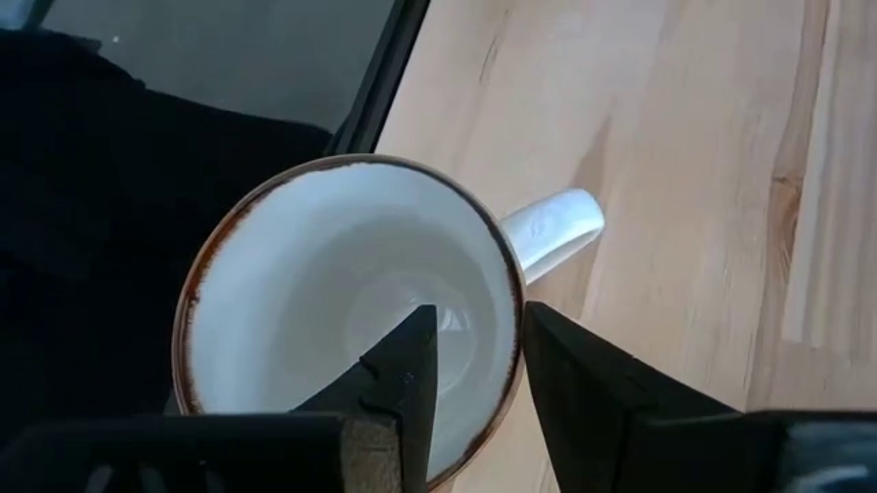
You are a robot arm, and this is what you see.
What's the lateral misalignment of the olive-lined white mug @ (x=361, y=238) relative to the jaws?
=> Left: 37 mm
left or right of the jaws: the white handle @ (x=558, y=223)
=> Right
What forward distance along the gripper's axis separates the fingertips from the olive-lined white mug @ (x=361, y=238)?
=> Roughly 33 mm
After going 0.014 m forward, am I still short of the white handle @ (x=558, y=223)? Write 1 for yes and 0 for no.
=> 1
